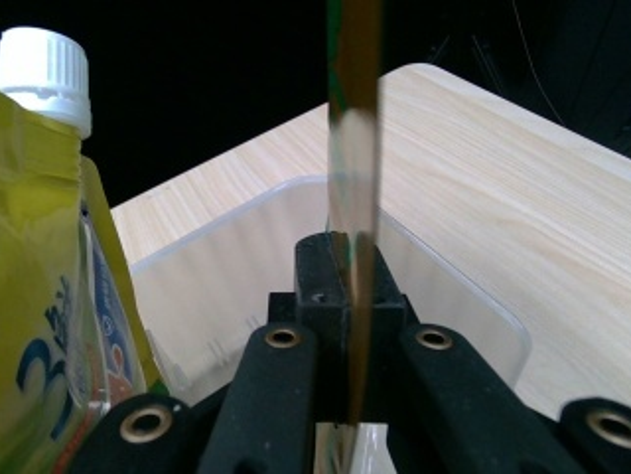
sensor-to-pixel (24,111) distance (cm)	9
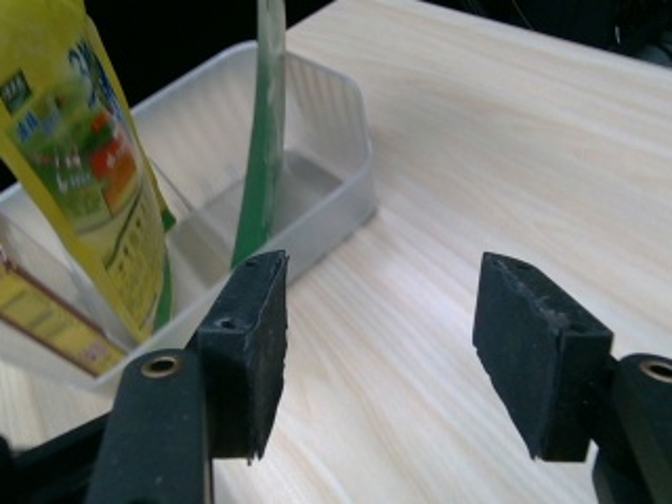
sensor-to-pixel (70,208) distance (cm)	19
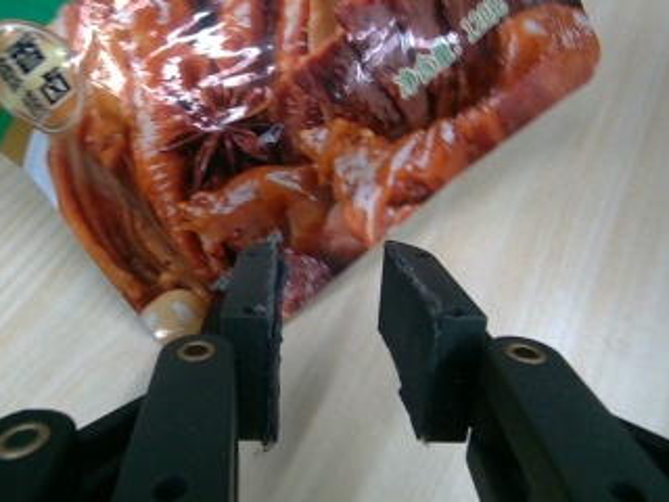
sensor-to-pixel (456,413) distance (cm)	8
